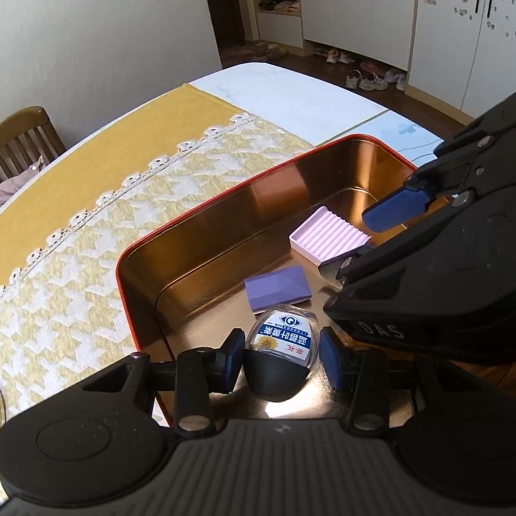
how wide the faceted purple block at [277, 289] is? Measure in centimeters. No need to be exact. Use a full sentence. The breadth of the faceted purple block at [277, 289] is about 2 cm.
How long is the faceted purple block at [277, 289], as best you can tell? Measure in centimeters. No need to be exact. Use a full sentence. The overall length of the faceted purple block at [277, 289] works out to 4 cm.
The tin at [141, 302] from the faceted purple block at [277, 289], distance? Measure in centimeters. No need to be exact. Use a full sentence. The distance of the tin at [141, 302] from the faceted purple block at [277, 289] is about 8 cm.
